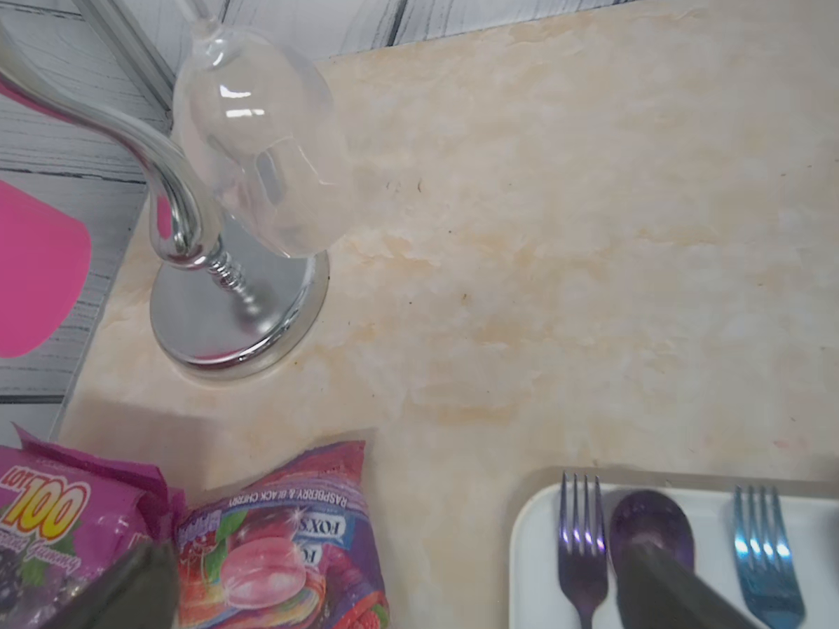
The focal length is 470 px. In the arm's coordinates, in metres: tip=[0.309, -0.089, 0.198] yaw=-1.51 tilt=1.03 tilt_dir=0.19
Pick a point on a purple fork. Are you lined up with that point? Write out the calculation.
Purple fork: at (584, 583)
Going straight down, the gripper lands at: (453, 575)
Error right in the image ≈ 0.065 m
Error up in the image ≈ -0.004 m
Image right, in the arm's axes = (cos(yaw), sin(yaw)) = (cos(-1.51), sin(-1.51)) = (0.061, -0.998)
Image up, in the arm's axes = (-sin(yaw), cos(yaw)) = (0.998, 0.061)
Move = error right × image right + error up × image up = 0.065 × (0.061, -0.998) + (-0.004) × (0.998, 0.061) = (0.000, -0.065) m
Goal = tip + move = (0.309, -0.089) + (0.000, -0.065) = (0.309, -0.154) m
Length of the move = √(0.000² + (-0.065)²) = 0.065 m
Lined up (within 0.02 m)? 0.065 ≥ 0.02, so no
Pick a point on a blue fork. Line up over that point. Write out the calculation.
Blue fork: at (767, 576)
Going straight down, the gripper lands at: (453, 575)
Error right in the image ≈ 0.145 m
Error up in the image ≈ -0.003 m
Image right, in the arm's axes = (cos(yaw), sin(yaw)) = (cos(-1.51), sin(-1.51)) = (0.061, -0.998)
Image up, in the arm's axes = (-sin(yaw), cos(yaw)) = (0.998, 0.061)
Move = error right × image right + error up × image up = 0.145 × (0.061, -0.998) + (-0.003) × (0.998, 0.061) = (0.006, -0.145) m
Goal = tip + move = (0.309, -0.089) + (0.006, -0.145) = (0.315, -0.234) m
Length of the move = √(0.006² + (-0.145)²) = 0.145 m
Lined up to begin with (within 0.02 m)? 0.145 ≥ 0.02, so no
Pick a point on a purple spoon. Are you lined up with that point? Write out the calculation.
Purple spoon: at (645, 518)
Going straight down, the gripper lands at: (453, 575)
Error right in the image ≈ 0.096 m
Error up in the image ≈ 0.021 m
Image right, in the arm's axes = (cos(yaw), sin(yaw)) = (cos(-1.51), sin(-1.51)) = (0.061, -0.998)
Image up, in the arm's axes = (-sin(yaw), cos(yaw)) = (0.998, 0.061)
Move = error right × image right + error up × image up = 0.096 × (0.061, -0.998) + 0.021 × (0.998, 0.061) = (0.027, -0.095) m
Goal = tip + move = (0.309, -0.089) + (0.027, -0.095) = (0.336, -0.184) m
Length of the move = √(0.027² + (-0.095)²) = 0.099 m
Lined up (within 0.02 m)? 0.099 ≥ 0.02, so no
